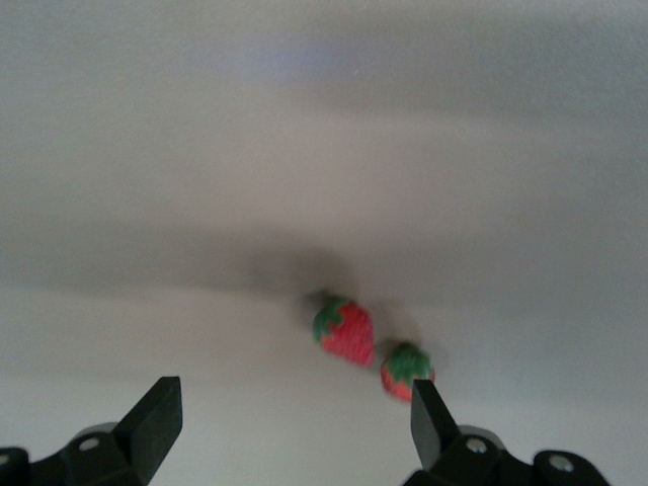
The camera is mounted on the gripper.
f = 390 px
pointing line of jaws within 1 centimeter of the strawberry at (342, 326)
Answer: no
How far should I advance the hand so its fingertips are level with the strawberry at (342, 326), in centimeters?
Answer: 4.2
